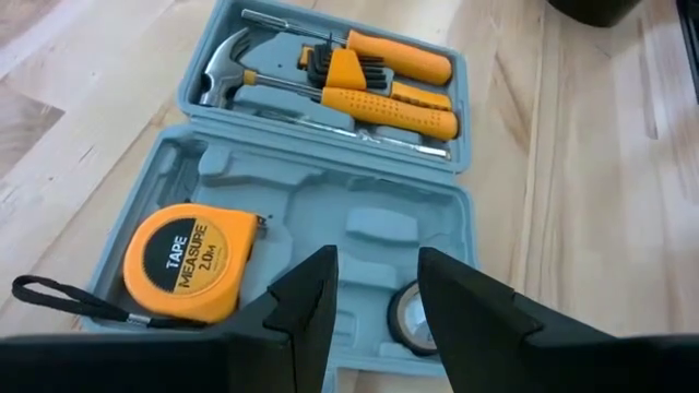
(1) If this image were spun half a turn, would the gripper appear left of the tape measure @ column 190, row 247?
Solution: yes
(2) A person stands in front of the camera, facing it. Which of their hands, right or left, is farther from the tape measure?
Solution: left
